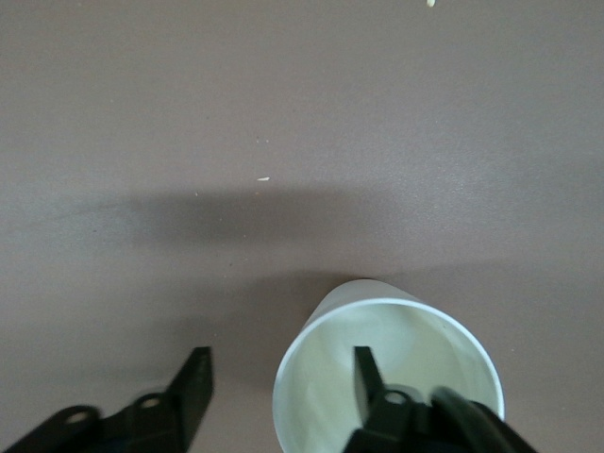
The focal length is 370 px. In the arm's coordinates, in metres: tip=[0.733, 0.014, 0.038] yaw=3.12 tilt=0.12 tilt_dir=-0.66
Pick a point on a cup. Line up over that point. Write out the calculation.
Cup: pixel (425, 351)
Going straight down, the gripper lands at: (280, 360)
Gap right in the image: about 0.069 m
Gap up in the image: about -0.004 m
Image right, in the arm's axes = (cos(yaw), sin(yaw)) = (cos(3.12), sin(3.12)) = (-1.000, 0.022)
Image up, in the arm's axes = (-sin(yaw), cos(yaw)) = (-0.022, -1.000)
Move = gap right * image right + gap up * image up = 0.069 * (-1.000, 0.022) + (-0.004) * (-0.022, -1.000) = (-0.069, 0.006) m
New position = tip + move = (0.733, 0.014) + (-0.069, 0.006) = (0.664, 0.020) m
Length of the move = sqrt((-0.069)^2 + 0.006^2) = 0.069 m
Lined up to begin with (within 0.02 m)? 0.069 >= 0.02, so no
